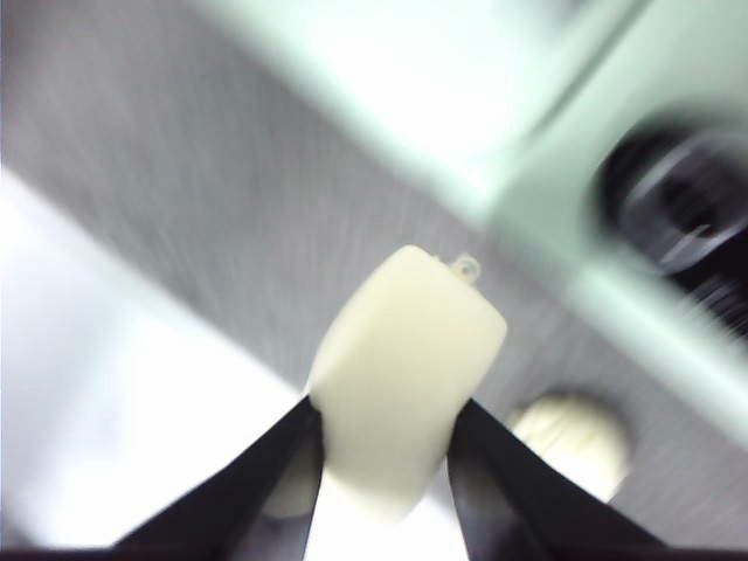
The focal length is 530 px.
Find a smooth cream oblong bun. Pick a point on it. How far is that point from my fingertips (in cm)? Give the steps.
Where the fingertips would meet: pixel (387, 405), depth ≈ 12.3 cm
Smooth cream oblong bun: pixel (411, 345), depth ≈ 10.4 cm
Ahead = object depth − fingertip depth = 10.4 − 12.3 = -1.9 cm
Right of the fingertips ≈ 0.5 cm
Down from the fingertips ≈ -1.6 cm
Total distance = √(ahead² + right² + down²) = √((-1.9)² + 0.5² + (-1.6)²) = 2.5 cm
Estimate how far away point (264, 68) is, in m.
0.26
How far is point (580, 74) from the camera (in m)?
0.18
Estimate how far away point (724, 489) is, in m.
0.26
